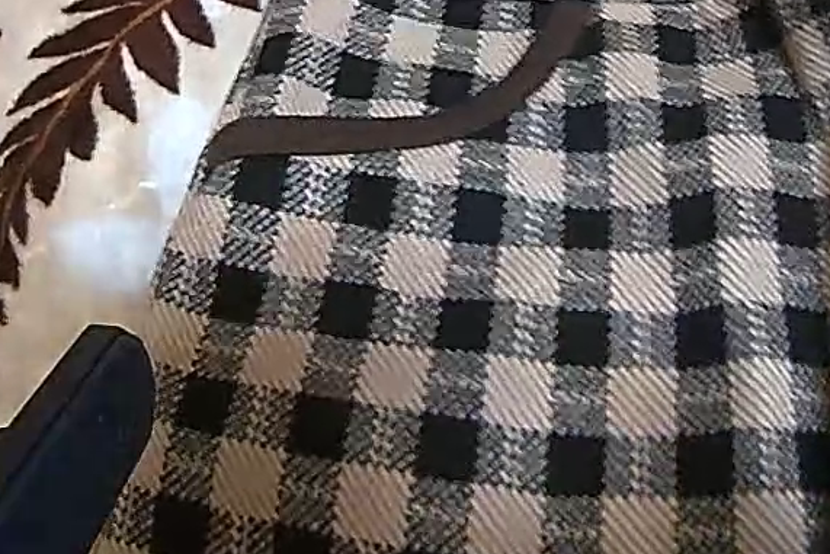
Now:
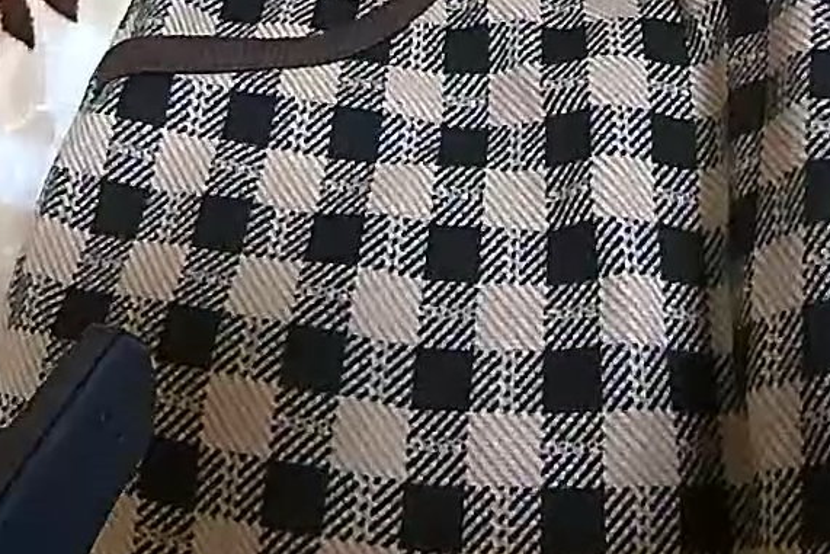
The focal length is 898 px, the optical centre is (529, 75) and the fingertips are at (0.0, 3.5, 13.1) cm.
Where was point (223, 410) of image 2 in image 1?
[357, 501]
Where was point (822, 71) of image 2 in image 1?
out of view
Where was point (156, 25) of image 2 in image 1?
[267, 103]
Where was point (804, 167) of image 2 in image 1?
out of view
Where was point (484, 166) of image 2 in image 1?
[610, 249]
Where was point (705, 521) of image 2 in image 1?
out of view
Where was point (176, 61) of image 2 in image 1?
[291, 142]
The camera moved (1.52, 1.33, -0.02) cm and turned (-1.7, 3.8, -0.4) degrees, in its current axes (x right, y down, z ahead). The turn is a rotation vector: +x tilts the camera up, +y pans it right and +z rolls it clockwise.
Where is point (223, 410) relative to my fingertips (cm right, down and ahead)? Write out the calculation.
Same point in image 1: (357, 501)
Lens distortion: too large to triangulate
Depth: about 16.4 cm
Right of the camera: about -6.2 cm
Down from the camera: about 6.7 cm
Offset = (right, down, depth) - fingertips = (-6.2, 6.7, 16.4) - (0.0, 3.5, 13.1) = (-6.2, 3.2, 3.3) cm
Between the fingers? no
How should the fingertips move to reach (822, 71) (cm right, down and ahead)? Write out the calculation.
Same point in image 1: out of view, so can't triangulate
Depth: about 18.0 cm
Right of the camera: about 6.1 cm
Down from the camera: about -0.1 cm
Offset = (right, down, depth) - fingertips = (6.1, -0.1, 18.0) - (0.0, 3.5, 13.1) = (6.1, -3.6, 4.9) cm
Between the fingers? no
